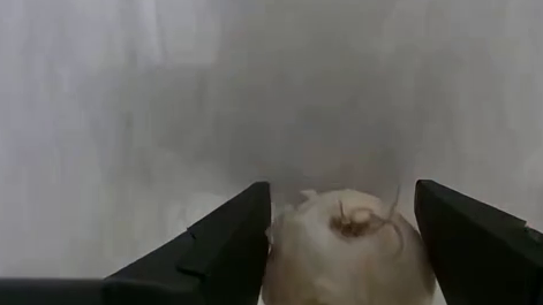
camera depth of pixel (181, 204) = 114 mm
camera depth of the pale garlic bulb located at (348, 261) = 87 mm
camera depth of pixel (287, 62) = 101 mm
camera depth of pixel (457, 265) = 79 mm
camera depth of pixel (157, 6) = 95 mm
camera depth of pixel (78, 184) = 111 mm
